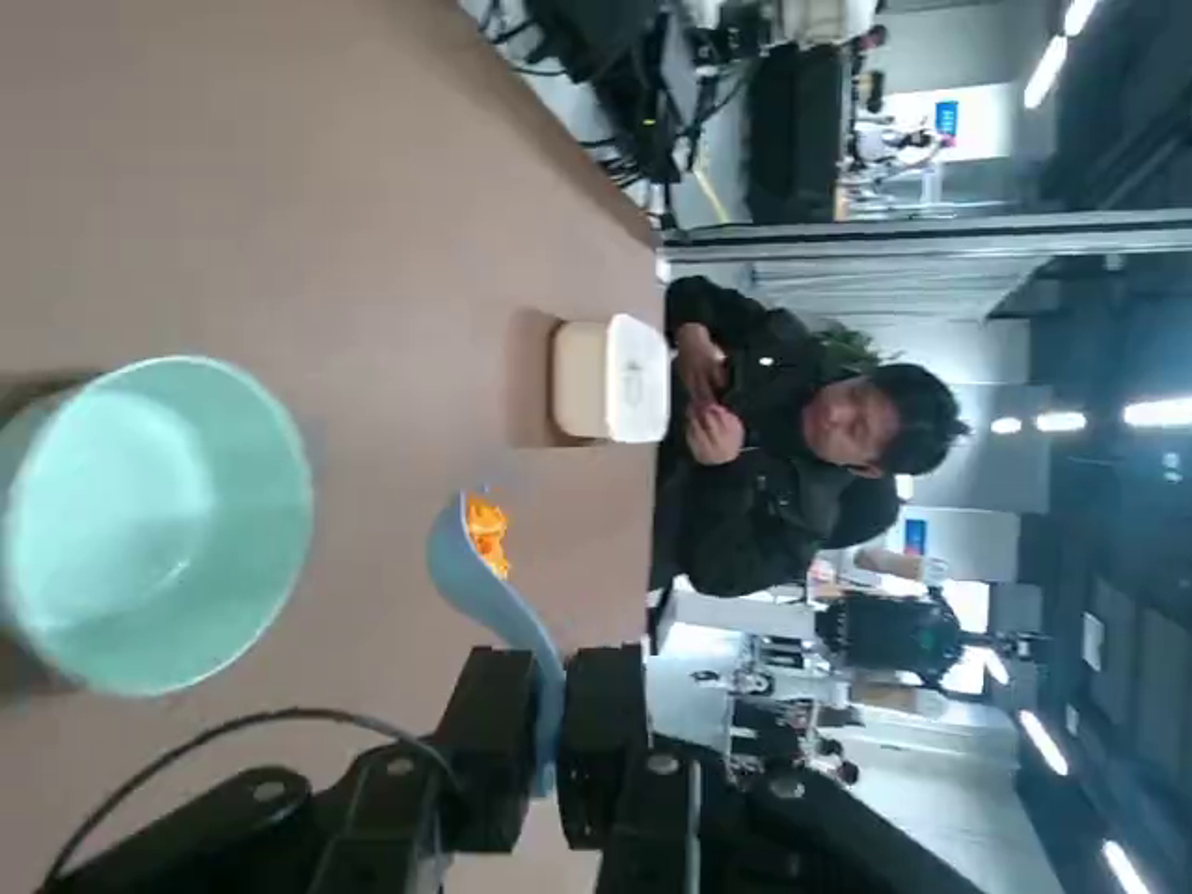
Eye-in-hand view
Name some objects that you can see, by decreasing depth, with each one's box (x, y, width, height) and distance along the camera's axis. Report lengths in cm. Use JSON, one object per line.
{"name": "white plastic container", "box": [551, 315, 119, 128], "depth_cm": 64.1}
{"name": "mint green bowl", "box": [0, 358, 315, 339], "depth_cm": 29.3}

